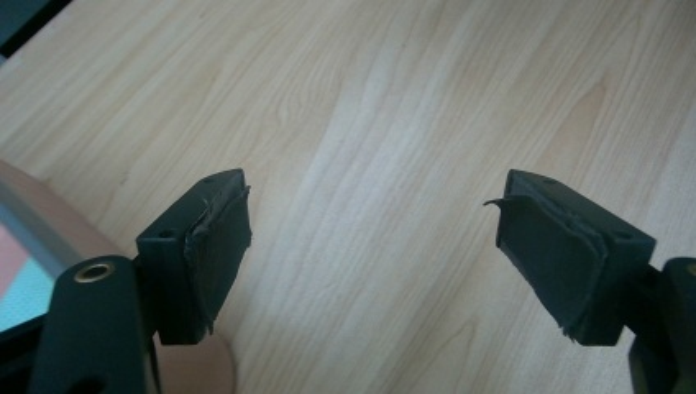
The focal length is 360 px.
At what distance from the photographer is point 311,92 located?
234 millimetres

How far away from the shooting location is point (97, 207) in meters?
0.236

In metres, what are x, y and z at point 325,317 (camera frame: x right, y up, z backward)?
(-0.011, -0.057, -0.169)

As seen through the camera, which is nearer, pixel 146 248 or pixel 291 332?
pixel 146 248

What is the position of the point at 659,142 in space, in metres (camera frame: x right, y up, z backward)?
(0.146, 0.026, -0.167)

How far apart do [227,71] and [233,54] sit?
0.016 meters

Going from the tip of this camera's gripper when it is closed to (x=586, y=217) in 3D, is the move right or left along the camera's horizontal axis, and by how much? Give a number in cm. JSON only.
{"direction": "right", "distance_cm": 3.9}

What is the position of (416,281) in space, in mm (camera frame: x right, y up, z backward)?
(32, -39, -166)

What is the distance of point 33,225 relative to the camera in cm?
11.2

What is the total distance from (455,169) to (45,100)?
34.6 centimetres

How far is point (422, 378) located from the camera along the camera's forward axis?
14.9cm

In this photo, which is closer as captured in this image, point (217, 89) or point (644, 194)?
point (644, 194)

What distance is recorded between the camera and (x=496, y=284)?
0.516 feet

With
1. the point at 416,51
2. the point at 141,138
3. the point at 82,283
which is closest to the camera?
the point at 82,283

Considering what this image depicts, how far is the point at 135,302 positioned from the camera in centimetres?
6.1

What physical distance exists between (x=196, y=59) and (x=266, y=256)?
0.183 metres

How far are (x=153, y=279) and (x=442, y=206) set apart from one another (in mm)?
138

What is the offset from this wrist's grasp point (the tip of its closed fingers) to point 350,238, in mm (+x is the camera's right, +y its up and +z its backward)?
(-9, -19, -72)

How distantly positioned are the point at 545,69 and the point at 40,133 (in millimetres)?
371

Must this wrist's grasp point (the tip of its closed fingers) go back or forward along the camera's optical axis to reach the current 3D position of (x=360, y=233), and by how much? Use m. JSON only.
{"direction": "forward", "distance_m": 0.071}

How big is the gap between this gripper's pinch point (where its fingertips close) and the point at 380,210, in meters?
0.075

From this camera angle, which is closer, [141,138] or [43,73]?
[141,138]

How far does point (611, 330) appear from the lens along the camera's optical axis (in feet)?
0.233

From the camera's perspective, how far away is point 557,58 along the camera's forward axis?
20.0 centimetres

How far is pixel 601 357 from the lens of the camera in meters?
0.138

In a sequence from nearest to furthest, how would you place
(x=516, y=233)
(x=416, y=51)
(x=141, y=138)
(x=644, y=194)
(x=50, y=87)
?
(x=516, y=233) < (x=644, y=194) < (x=416, y=51) < (x=141, y=138) < (x=50, y=87)

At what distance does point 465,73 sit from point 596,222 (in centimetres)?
16.1
